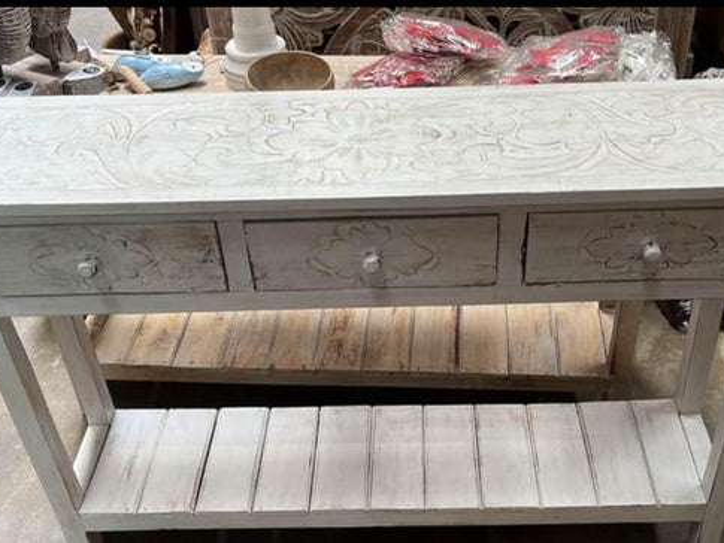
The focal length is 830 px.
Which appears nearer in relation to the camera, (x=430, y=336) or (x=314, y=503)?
(x=314, y=503)

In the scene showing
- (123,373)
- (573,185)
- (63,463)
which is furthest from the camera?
(123,373)

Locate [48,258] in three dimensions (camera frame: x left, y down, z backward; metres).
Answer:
(0.42, -0.02, -1.14)

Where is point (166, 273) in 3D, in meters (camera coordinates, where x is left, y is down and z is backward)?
(0.27, 0.00, -1.15)

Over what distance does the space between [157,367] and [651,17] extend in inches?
68.4

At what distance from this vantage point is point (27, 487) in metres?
1.84

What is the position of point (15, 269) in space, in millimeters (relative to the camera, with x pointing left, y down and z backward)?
(472, -3, -1157)

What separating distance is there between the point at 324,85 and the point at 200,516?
923 mm

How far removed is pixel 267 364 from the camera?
1.82 meters

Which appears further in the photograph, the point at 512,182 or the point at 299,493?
the point at 299,493

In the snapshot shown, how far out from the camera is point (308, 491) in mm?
1510

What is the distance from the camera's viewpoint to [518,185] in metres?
1.06

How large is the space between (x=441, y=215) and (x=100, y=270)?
472 millimetres

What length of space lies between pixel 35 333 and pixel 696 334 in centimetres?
167

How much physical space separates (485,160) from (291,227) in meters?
0.28

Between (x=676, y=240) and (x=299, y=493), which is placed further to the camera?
(x=299, y=493)

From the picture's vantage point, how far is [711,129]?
1162mm

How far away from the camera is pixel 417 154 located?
3.75 feet

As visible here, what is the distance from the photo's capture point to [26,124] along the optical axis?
1.26m

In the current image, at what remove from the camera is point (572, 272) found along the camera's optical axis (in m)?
1.14

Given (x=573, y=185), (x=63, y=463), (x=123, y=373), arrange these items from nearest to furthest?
(x=573, y=185) → (x=63, y=463) → (x=123, y=373)

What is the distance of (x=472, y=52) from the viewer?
76.0 inches

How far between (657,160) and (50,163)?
0.83 metres
